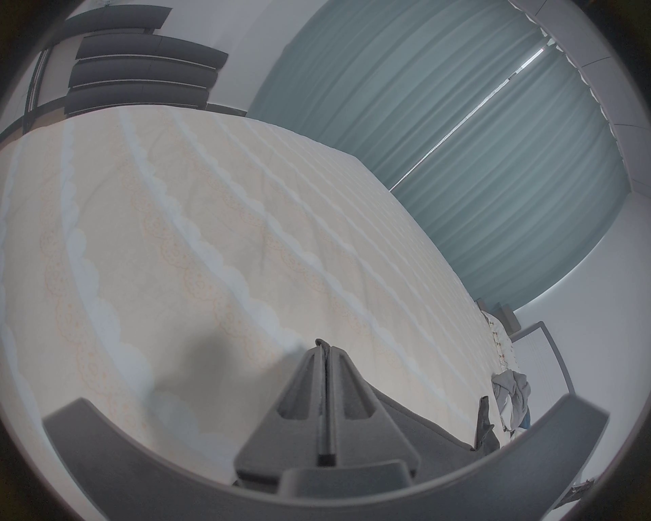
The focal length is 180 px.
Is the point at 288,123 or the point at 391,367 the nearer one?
the point at 391,367

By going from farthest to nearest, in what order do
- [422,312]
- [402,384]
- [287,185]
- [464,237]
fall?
[464,237] → [422,312] → [287,185] → [402,384]

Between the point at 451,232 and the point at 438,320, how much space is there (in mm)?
1241

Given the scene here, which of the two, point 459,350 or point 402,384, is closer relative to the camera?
point 402,384

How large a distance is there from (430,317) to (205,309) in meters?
0.344

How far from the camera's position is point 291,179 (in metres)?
0.259

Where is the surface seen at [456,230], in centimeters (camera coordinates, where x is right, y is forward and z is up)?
(104.6, 118.7, 24.4)

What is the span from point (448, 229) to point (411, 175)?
51.9 centimetres

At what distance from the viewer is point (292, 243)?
0.173 metres

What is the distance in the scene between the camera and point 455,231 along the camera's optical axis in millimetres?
1195

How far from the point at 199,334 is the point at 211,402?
37 millimetres

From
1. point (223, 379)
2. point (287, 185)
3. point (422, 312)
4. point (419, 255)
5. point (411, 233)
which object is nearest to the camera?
point (223, 379)

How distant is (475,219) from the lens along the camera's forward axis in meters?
1.090

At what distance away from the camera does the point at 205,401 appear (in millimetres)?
62

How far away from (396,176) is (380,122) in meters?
0.443

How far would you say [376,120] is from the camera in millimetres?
1099

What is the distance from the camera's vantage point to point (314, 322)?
0.134 m

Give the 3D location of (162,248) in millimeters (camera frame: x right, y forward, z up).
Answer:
(-106, 89, 8)

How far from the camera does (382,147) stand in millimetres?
1177

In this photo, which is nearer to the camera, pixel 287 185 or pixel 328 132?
pixel 287 185

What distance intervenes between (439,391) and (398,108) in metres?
1.588

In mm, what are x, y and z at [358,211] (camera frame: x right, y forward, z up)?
(70, 357, 103)

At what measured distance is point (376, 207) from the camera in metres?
0.492
